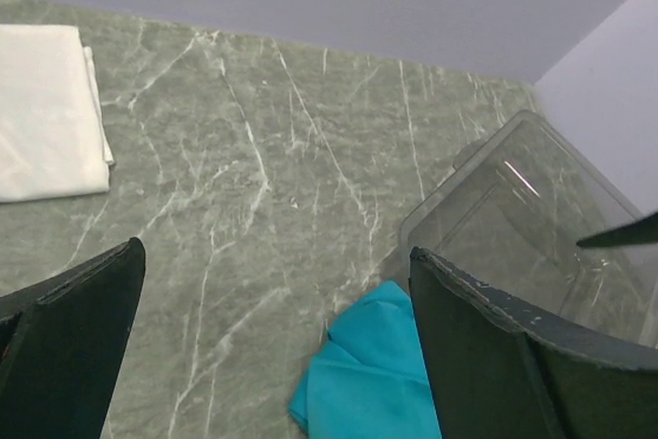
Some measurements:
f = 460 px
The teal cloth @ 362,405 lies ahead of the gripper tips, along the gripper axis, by 36 millimeters.
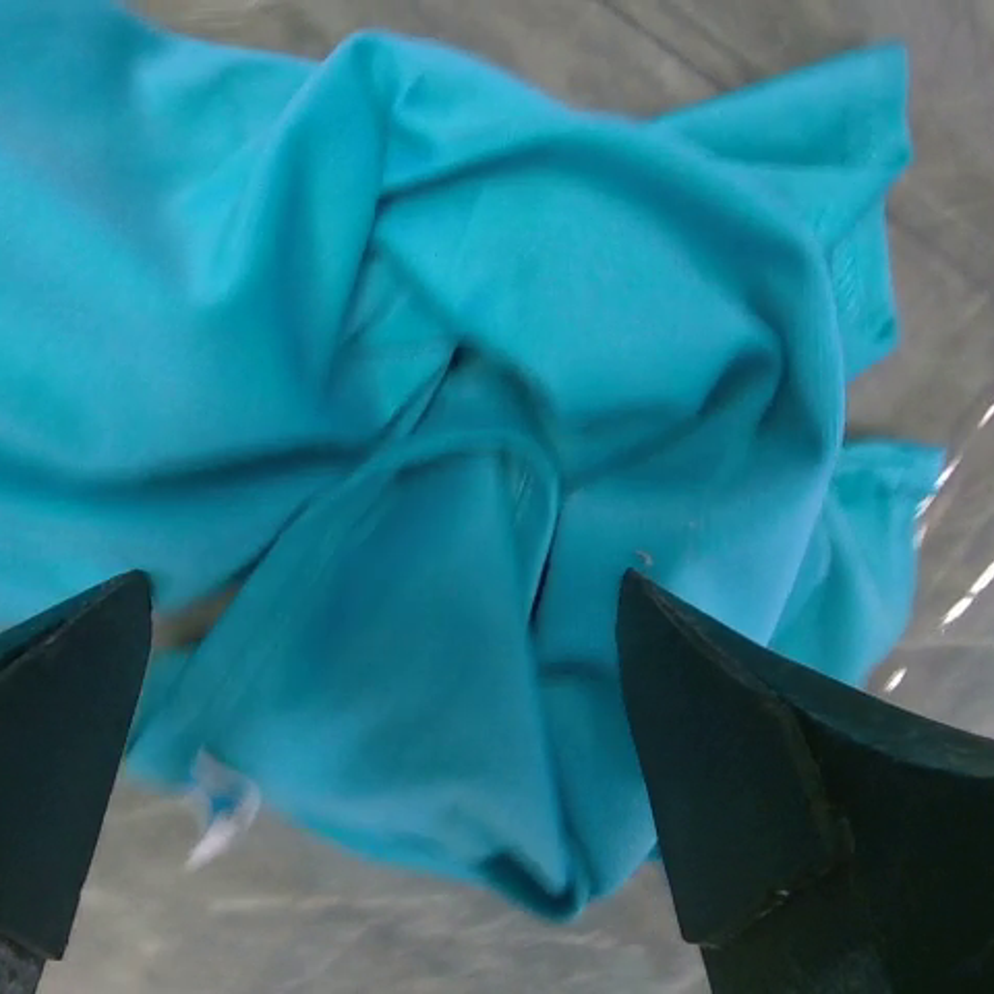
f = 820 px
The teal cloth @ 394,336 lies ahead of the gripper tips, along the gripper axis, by 37 millimeters.
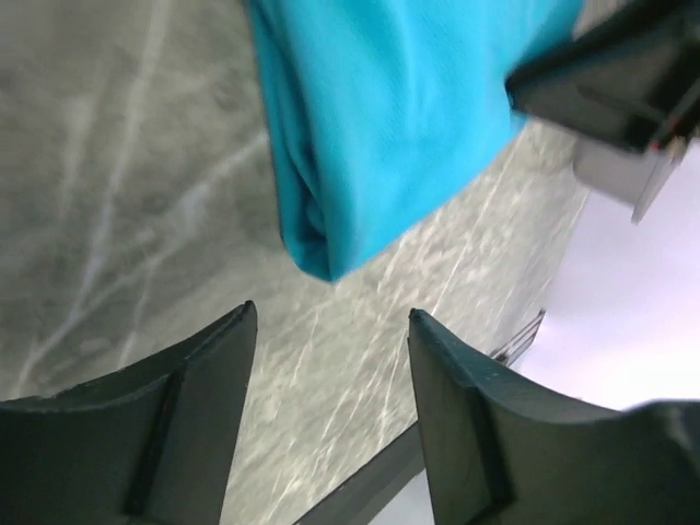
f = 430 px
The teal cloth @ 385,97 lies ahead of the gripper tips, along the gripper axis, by 64 millimeters.
